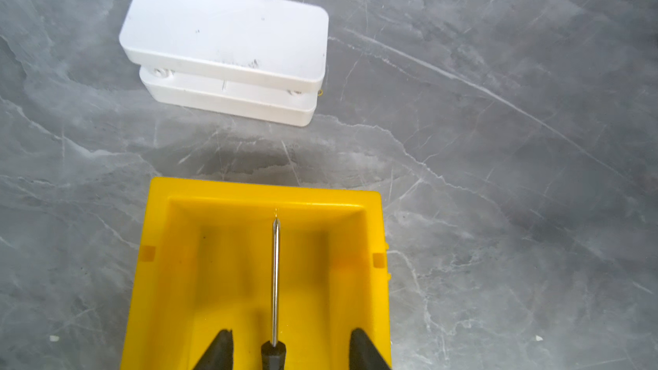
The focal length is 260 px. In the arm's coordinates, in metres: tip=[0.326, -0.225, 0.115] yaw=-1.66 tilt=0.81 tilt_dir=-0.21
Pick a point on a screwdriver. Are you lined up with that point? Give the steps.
Screwdriver: at (275, 307)
Where the gripper would land if lowered straight down: (277, 323)
Offset right in the picture ≈ -0.001 m
Offset up in the picture ≈ 0.009 m
Picture right, in the arm's axes = (cos(yaw), sin(yaw)) = (cos(-1.66), sin(-1.66)) = (-0.089, -0.996)
Picture up, in the arm's axes = (-sin(yaw), cos(yaw)) = (0.996, -0.089)
Move = offset right × picture right + offset up × picture up = -0.001 × (-0.089, -0.996) + 0.009 × (0.996, -0.089) = (0.009, 0.000) m
Target = tip + move = (0.326, -0.225) + (0.009, 0.000) = (0.335, -0.225) m
Distance to move = √(0.009² + 0.000²) = 0.009 m
Lined up (within 0.02 m)? 0.009 < 0.02, so yes
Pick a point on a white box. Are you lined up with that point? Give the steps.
White box: at (225, 39)
Where the gripper would land if lowered straight down: (277, 323)
Offset right in the picture ≈ -0.041 m
Offset up in the picture ≈ 0.175 m
Picture right, in the arm's axes = (cos(yaw), sin(yaw)) = (cos(-1.66), sin(-1.66)) = (-0.089, -0.996)
Picture up, in the arm's axes = (-sin(yaw), cos(yaw)) = (0.996, -0.089)
Move = offset right × picture right + offset up × picture up = -0.041 × (-0.089, -0.996) + 0.175 × (0.996, -0.089) = (0.178, 0.025) m
Target = tip + move = (0.326, -0.225) + (0.178, 0.025) = (0.504, -0.200) m
Distance to move = √(0.178² + 0.025²) = 0.180 m
Lined up (within 0.02 m)? 0.180 ≥ 0.02, so no
